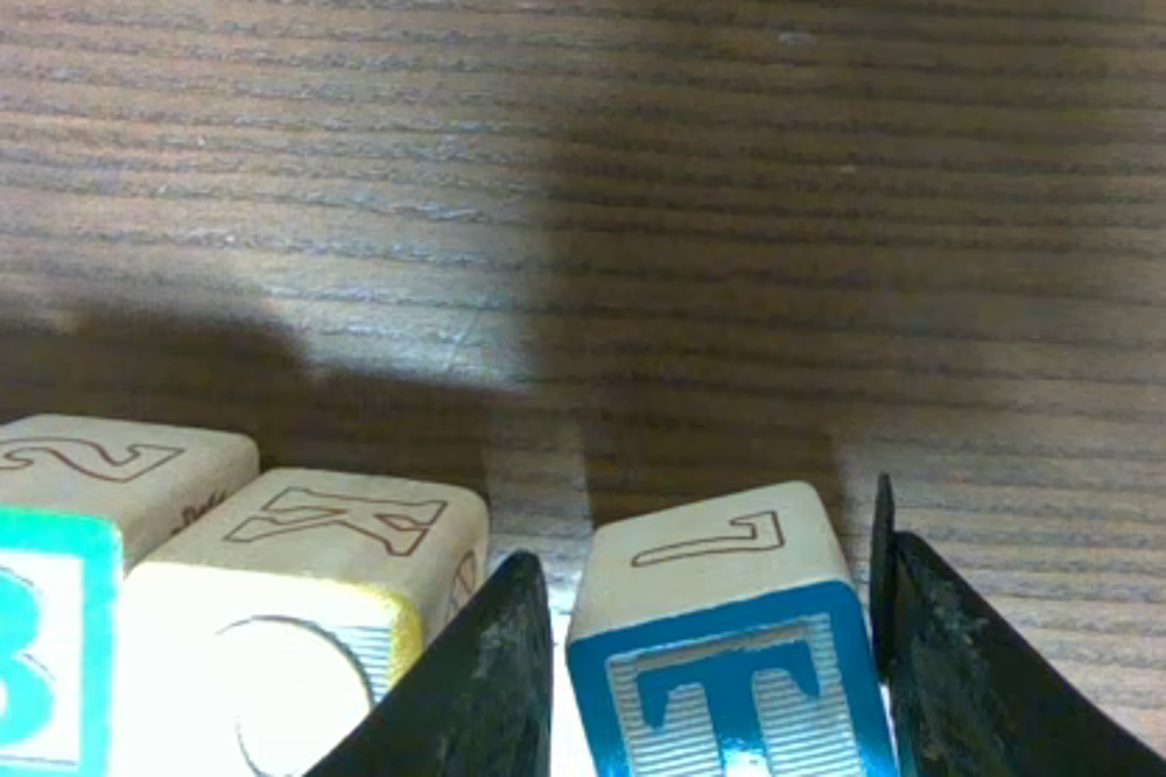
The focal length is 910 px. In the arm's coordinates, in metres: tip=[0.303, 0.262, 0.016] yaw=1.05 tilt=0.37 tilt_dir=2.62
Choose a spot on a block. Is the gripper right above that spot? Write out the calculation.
Block: at (720, 652)
Going straight down, the gripper lands at: (694, 631)
Offset right in the picture ≈ 0.002 m
Offset up in the picture ≈ 0.002 m
Picture right, in the arm's axes = (cos(yaw), sin(yaw)) = (cos(1.05), sin(1.05)) = (0.498, 0.867)
Picture up, in the arm's axes = (-sin(yaw), cos(yaw)) = (-0.867, 0.498)
Move = offset right × picture right + offset up × picture up = 0.002 × (0.498, 0.867) + 0.002 × (-0.867, 0.498) = (-0.001, 0.003) m
Goal = tip + move = (0.303, 0.262) + (-0.001, 0.003) = (0.302, 0.265) m
Length of the move = √((-0.001)² + 0.003²) = 0.003 m
Lined up (within 0.02 m)? 0.003 < 0.02, so yes
